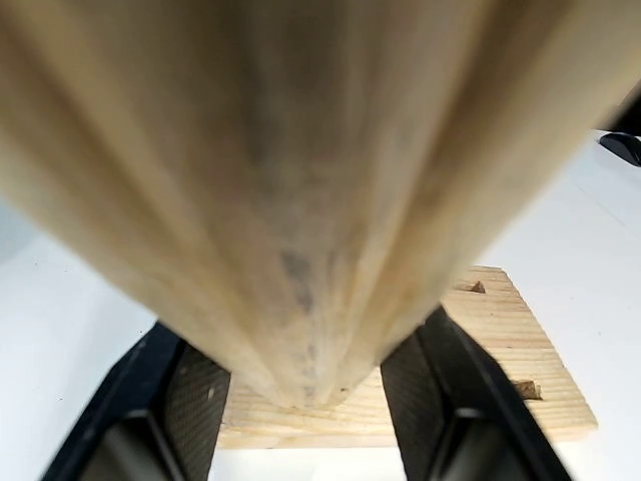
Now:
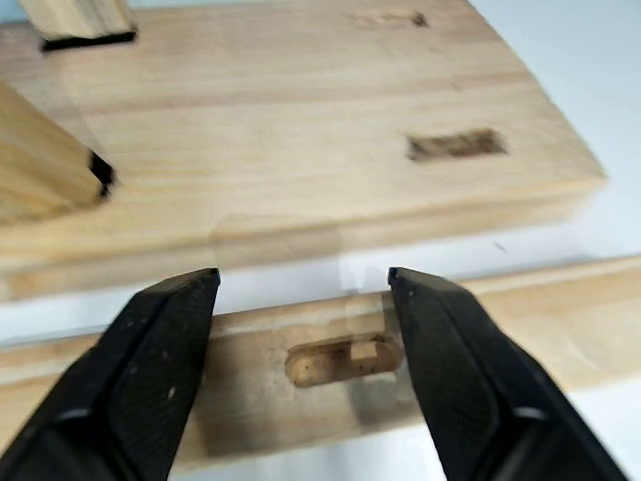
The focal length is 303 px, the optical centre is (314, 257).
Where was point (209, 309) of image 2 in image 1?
on the gripper
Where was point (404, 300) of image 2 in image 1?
on the gripper
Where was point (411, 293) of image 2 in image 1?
on the gripper
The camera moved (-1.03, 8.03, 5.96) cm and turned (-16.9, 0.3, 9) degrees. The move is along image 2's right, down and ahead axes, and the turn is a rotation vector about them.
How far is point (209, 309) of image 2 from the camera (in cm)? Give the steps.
Same point in image 1: it moves with the camera, so can't triangulate
Depth ~ 8.7 cm
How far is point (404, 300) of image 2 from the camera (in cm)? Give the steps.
Same point in image 1: it moves with the camera, so can't triangulate
Depth ~ 8.2 cm
